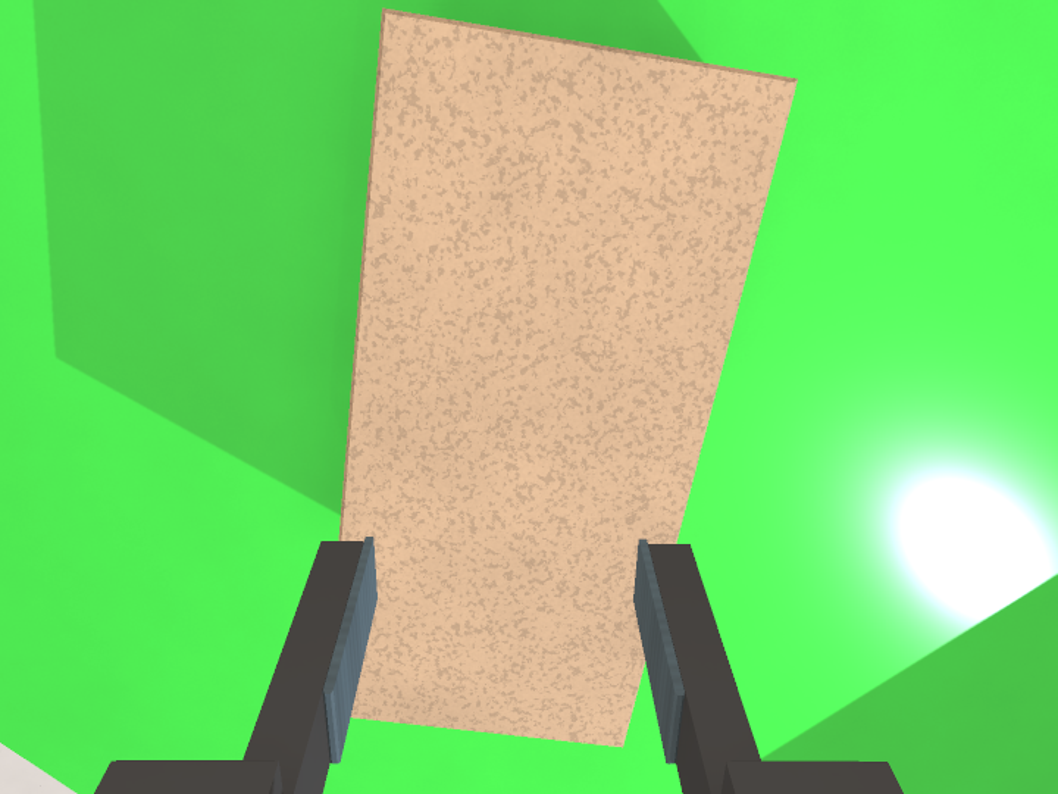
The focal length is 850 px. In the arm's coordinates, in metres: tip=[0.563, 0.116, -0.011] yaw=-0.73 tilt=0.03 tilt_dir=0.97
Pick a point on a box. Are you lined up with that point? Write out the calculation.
Box: pixel (538, 358)
Where the gripper would land: (509, 410)
Offset right in the image ≈ 0.006 m
Offset up in the image ≈ 0.012 m
Image right, in the arm's axes = (cos(yaw), sin(yaw)) = (cos(-0.73), sin(-0.73)) = (0.745, -0.667)
Image up, in the arm's axes = (-sin(yaw), cos(yaw)) = (0.667, 0.745)
Move = offset right × image right + offset up × image up = 0.006 × (0.745, -0.667) + 0.012 × (0.667, 0.745) = (0.012, 0.005) m
New position = tip + move = (0.563, 0.116) + (0.012, 0.005) = (0.575, 0.121) m
Distance to move = √(0.012² + 0.005²) = 0.013 m
Lined up (within 0.02 m)? 0.013 < 0.02, so yes
